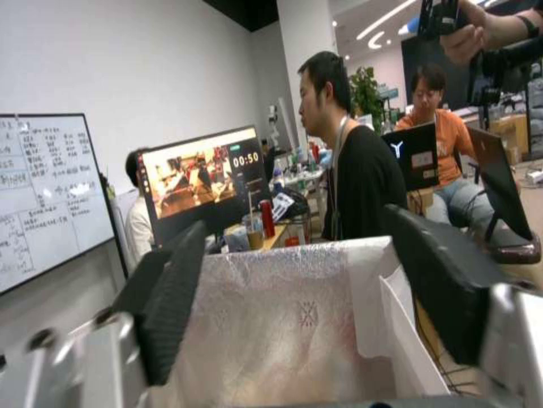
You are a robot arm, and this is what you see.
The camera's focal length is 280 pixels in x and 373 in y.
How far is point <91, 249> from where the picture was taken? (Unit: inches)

Approximately 92.8in.

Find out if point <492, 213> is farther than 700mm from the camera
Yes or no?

Yes.

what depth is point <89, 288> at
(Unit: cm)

Roughly 250.1cm from the viewpoint.

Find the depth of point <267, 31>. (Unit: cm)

Looks like 579.3cm.

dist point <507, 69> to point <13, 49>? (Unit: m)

approx 2.883m

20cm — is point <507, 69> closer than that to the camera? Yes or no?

No.

